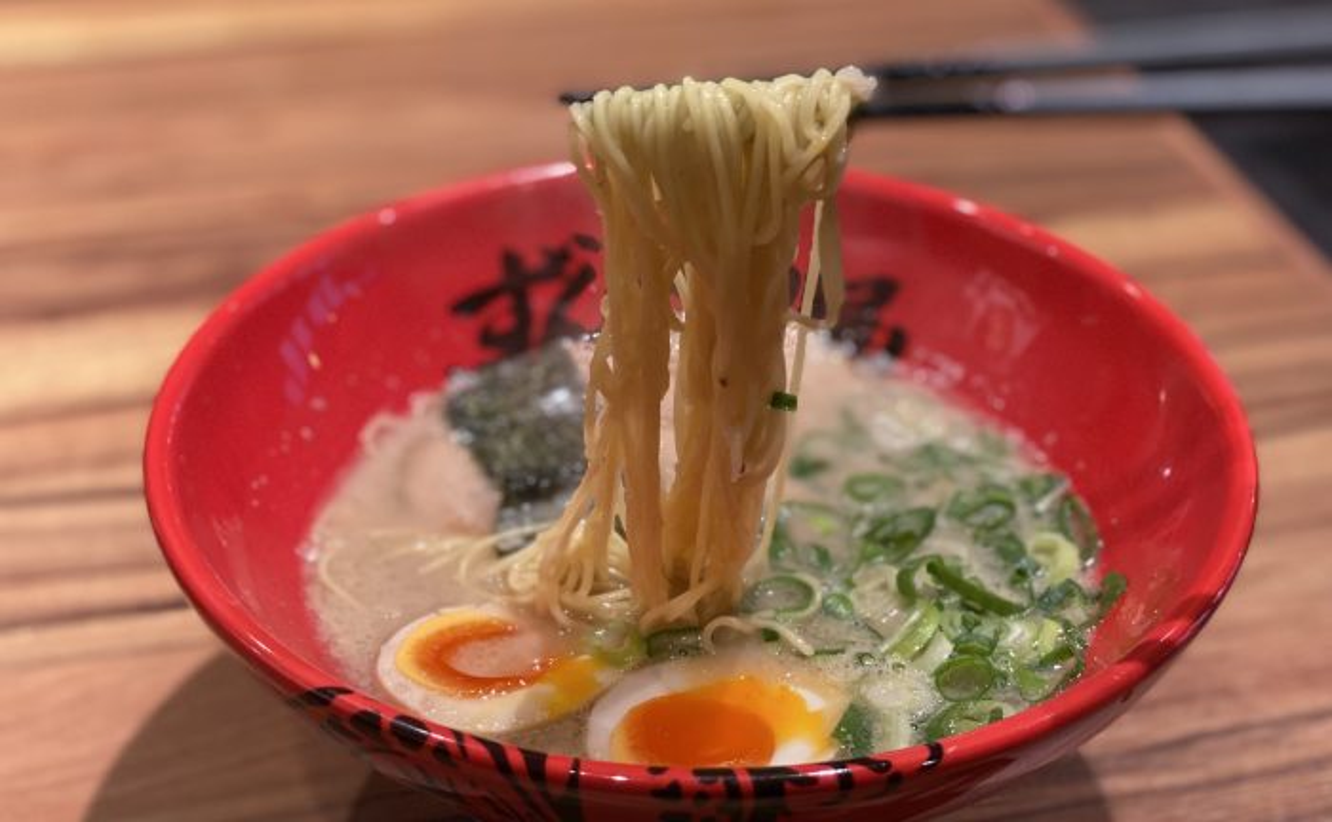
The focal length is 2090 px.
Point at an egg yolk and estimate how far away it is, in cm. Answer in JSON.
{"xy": [716, 725], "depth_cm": 38.2}
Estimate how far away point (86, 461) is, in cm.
49.8
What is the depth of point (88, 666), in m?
0.440
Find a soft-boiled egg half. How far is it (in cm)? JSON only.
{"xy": [718, 712], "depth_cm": 38.5}
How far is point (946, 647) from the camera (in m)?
0.405
